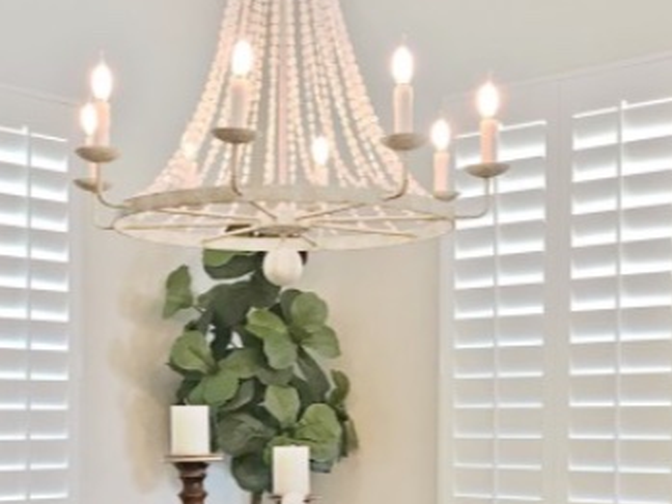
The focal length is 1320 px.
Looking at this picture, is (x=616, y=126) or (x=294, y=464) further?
(x=616, y=126)

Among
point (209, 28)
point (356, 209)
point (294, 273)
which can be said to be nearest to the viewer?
point (356, 209)

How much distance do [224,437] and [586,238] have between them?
4.34ft

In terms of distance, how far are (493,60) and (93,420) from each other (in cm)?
173

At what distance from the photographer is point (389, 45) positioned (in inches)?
179

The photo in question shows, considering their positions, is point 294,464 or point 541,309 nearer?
point 294,464

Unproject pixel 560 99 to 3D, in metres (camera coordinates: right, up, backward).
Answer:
(0.68, 0.46, -4.02)

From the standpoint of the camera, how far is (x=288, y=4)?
2.74m

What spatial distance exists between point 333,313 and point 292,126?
2.02 m

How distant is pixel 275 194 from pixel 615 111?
1790mm

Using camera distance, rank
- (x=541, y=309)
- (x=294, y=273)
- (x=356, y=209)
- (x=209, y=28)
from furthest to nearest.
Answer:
(x=209, y=28) → (x=541, y=309) → (x=294, y=273) → (x=356, y=209)

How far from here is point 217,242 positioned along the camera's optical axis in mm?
2909

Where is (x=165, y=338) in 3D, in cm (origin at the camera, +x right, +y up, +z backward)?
(-59, -30, -450)

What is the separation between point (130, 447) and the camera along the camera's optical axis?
4.36 metres

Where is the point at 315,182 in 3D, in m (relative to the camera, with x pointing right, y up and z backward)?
(-0.04, 0.14, -2.71)

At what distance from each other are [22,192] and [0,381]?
0.58m

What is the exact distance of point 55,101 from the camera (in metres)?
4.16

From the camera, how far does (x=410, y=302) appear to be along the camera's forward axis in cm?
443

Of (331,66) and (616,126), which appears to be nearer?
(331,66)

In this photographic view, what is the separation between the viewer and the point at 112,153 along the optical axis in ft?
7.93

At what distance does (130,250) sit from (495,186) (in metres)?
1.23

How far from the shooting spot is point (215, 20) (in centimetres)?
479

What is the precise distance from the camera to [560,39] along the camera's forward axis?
4092 mm
